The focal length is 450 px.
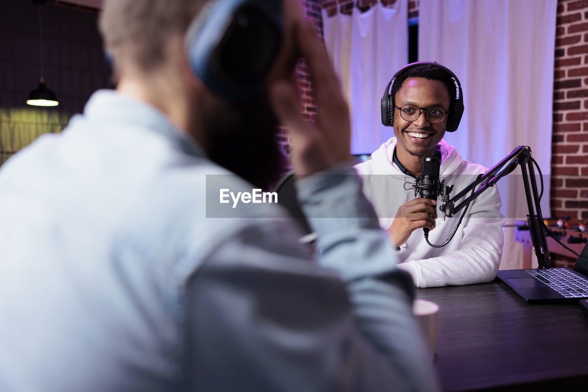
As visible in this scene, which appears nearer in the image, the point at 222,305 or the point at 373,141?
the point at 222,305

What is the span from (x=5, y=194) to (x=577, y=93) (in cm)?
360

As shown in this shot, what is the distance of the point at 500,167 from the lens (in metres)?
1.18

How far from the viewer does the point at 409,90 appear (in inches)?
71.2

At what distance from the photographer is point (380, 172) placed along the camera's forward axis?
1958mm

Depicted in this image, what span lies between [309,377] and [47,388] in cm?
22

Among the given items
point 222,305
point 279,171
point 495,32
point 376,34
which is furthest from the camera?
point 376,34

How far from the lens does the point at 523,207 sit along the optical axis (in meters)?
3.35

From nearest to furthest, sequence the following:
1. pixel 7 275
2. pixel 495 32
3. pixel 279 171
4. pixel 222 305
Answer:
pixel 222 305
pixel 7 275
pixel 279 171
pixel 495 32

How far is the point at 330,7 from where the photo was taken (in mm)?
4676

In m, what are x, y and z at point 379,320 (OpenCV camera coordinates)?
(0.09, 0.13, 0.47)

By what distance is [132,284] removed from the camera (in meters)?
0.36

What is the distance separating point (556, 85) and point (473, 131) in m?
0.65

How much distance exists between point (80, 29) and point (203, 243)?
14.2 ft

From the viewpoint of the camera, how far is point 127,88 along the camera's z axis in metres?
0.48

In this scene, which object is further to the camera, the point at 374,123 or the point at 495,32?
the point at 374,123

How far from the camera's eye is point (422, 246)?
66.6 inches

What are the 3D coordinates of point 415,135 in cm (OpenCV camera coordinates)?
(49, -24, 180)

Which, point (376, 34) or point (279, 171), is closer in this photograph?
point (279, 171)

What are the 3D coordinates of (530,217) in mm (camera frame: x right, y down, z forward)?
(660, 60, 1240)

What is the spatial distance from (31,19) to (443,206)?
12.7 ft

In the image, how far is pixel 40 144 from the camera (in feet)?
1.62

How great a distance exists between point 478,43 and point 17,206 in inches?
149
